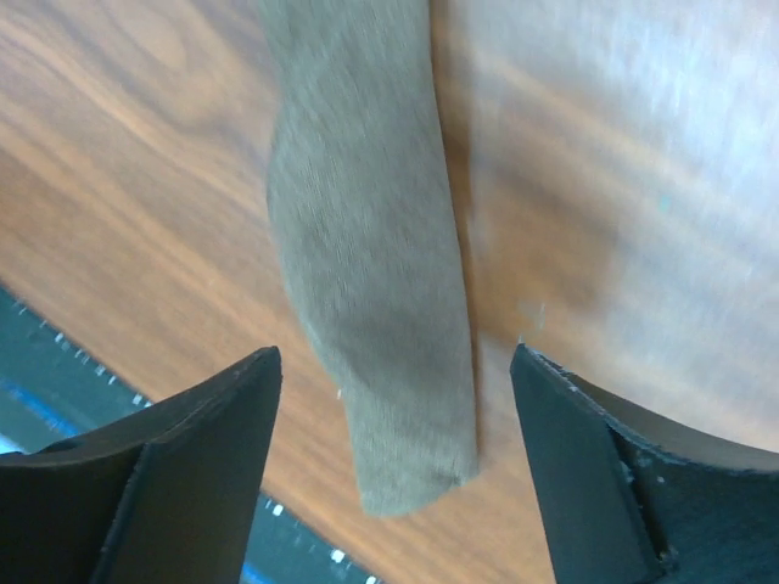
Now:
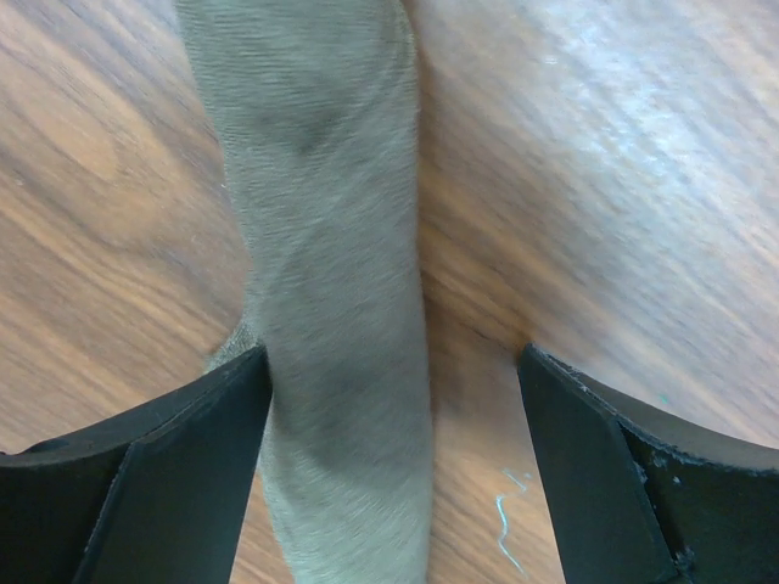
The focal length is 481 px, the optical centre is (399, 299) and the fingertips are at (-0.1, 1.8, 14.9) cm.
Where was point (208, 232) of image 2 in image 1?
[253, 103]
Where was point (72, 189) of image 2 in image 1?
[154, 83]
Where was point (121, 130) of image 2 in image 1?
[185, 26]
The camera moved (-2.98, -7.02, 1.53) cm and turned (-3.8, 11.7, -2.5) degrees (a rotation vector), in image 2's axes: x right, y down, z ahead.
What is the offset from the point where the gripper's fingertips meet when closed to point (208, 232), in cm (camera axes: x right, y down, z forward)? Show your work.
Match in image 1: (253, 103)
Lens distortion: small
Without the rotation = (253, 103) rotated by (3.8, -11.7, 2.5) degrees = (141, 36)
Parallax in y = 36 - 232 = -196 px
Pixels from centre = 36 - 299 = -263 px
Depth = (focal length · move down - pixels from centre · move ahead) / parallax = (481 · (-7.02) - (-263) · 1.53) / (-196) = (-3376.62 - (-402.39)) / (-196) = -2974.23 / (-196) = 15.2 cm
Right of the camera = (x - centre x) · depth / focal length = (208 - 399) · 15.2 / 481 = -6.0 cm
Down from the camera = (y - centre y) · depth / focal length = (232 - 299) · 15.2 / 481 = -2.1 cm
From the fingertips = (right, down, depth) - fingertips = (-6.0, -2.1, 15.2) - (-0.1, 1.8, 14.9) = (-5.9, -3.9, 0.3) cm
Between the fingers? no
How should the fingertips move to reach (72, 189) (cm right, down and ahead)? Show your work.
Match in image 1: (154, 83)
Lens distortion: small
Without the rotation = (154, 83) rotated by (3.8, -11.7, 2.5) degrees = (14, -6)
Parallax in y = -6 - 189 = -195 px
Pixels from centre = -6 - 299 = -305 px
Depth = (focal length · move down - pixels from centre · move ahead) / parallax = (481 · (-7.02) - (-305) · 1.53) / (-195) = (-3376.62 - (-466.65)) / (-195) = -2909.97 / (-195) = 14.9 cm
Right of the camera ≈ -10.3 cm
Down from the camera ≈ -3.5 cm
From the fingertips = (right, down, depth) - fingertips = (-10.3, -3.5, 14.9) - (-0.1, 1.8, 14.9) = (-10.2, -5.3, 0.0) cm
Between the fingers? no
